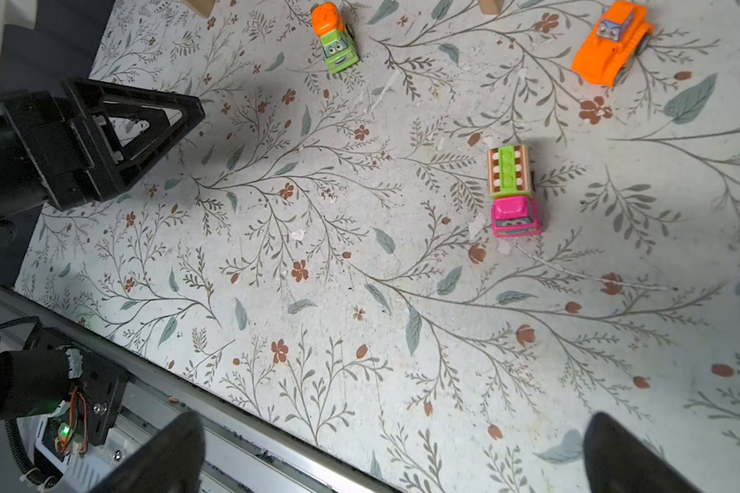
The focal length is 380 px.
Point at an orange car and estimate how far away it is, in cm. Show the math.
Pixel: (617, 41)
Edge pixels: (594, 29), (633, 56)
Apparent span = √((633 - 594)² + (56 - 29)²) = 47 px
Actual span ≈ 2.8 cm
Depth = focal length × actual span / apparent span = 380 × 2.8 / 47 = 22.6 cm
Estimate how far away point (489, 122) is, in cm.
28.2
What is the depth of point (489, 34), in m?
0.299
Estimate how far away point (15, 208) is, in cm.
23.2
